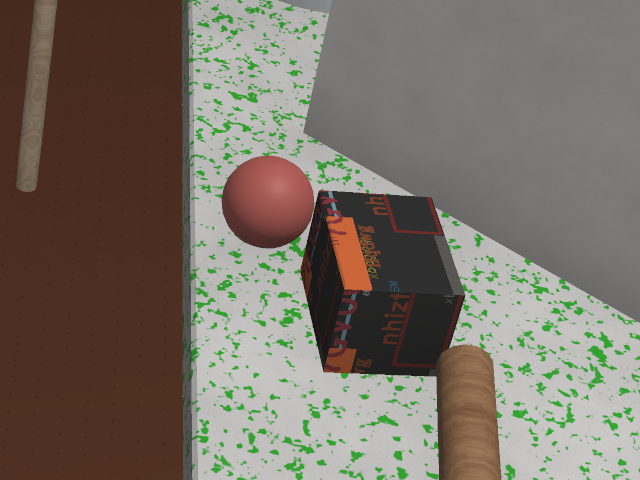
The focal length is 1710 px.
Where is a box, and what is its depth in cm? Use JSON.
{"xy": [380, 284], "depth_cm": 71.0}
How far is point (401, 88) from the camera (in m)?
0.83
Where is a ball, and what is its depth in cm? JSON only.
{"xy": [267, 202], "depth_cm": 76.6}
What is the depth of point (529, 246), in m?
0.82
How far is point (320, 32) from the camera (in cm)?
96.7
